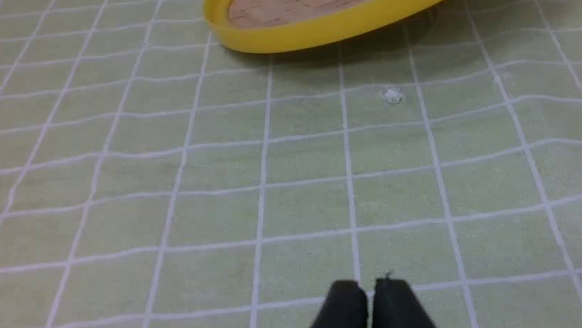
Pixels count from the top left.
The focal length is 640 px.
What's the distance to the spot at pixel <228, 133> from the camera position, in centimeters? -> It's 38.2 cm away.
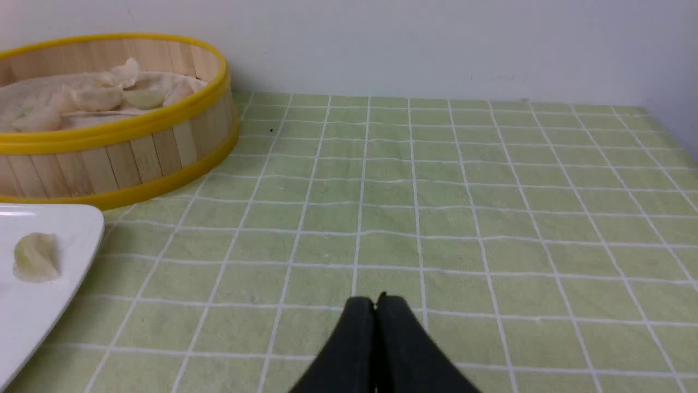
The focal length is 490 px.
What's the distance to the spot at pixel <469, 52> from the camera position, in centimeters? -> It's 57.2 cm away.
